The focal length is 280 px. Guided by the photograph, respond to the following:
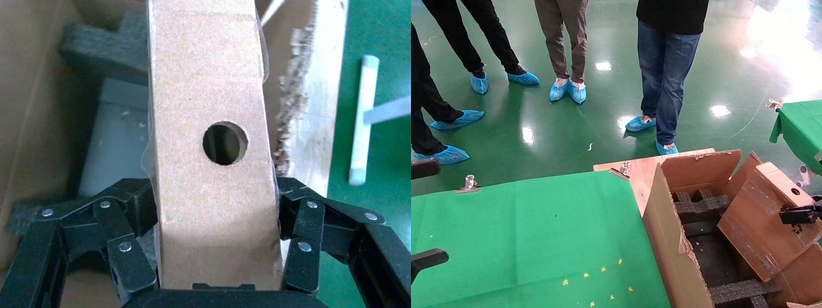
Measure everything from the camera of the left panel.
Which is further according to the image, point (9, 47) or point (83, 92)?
point (83, 92)

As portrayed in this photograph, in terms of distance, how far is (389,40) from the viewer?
819 mm

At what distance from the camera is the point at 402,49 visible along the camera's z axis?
822mm

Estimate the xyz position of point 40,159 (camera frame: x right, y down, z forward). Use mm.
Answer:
(-248, 8, 409)

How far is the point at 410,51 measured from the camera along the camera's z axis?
0.824 m

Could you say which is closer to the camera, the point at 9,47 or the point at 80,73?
the point at 9,47

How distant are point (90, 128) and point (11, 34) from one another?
0.211 m

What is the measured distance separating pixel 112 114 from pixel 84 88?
0.066 metres

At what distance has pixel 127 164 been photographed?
492 millimetres

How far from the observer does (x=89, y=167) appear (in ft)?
1.587

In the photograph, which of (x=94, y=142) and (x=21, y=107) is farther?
(x=94, y=142)

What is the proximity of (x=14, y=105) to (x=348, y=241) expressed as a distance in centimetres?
37.5

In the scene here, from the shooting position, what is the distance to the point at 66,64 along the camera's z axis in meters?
0.430

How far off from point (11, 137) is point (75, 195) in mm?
173

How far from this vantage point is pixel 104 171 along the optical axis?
48.7 cm

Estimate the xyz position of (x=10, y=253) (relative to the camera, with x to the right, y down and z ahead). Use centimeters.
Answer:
(-27.8, 14.2, 38.3)

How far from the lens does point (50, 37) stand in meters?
0.377

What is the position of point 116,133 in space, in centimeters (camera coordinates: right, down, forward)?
(-15.9, -3.6, 49.1)

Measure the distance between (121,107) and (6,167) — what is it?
20.9cm

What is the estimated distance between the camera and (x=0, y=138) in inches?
12.53

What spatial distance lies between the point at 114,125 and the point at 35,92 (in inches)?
5.65
